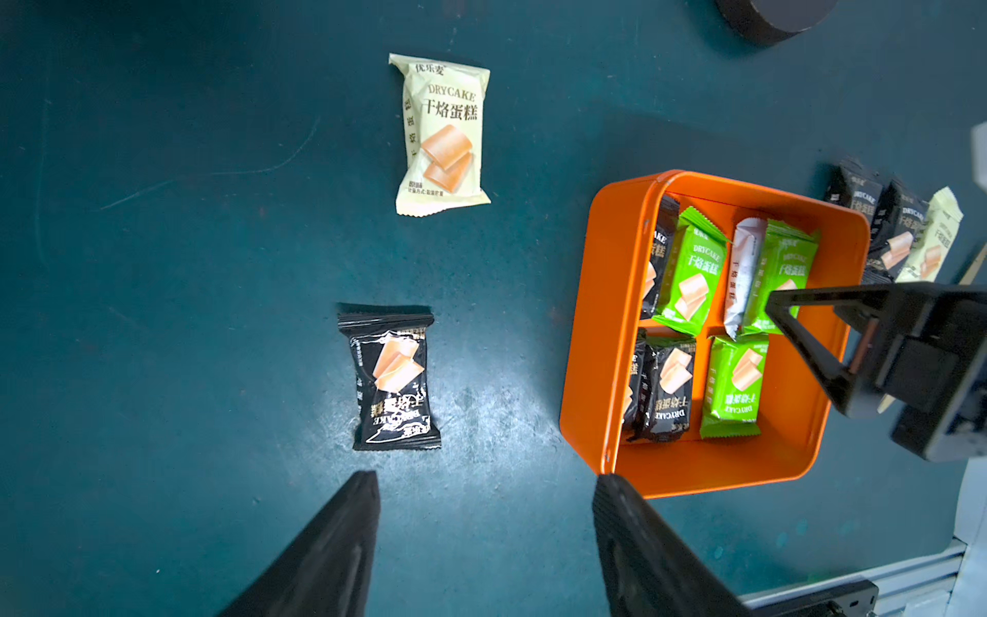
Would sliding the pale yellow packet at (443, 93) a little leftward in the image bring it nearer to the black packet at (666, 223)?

no

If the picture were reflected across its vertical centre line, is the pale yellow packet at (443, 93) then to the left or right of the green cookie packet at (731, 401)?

right

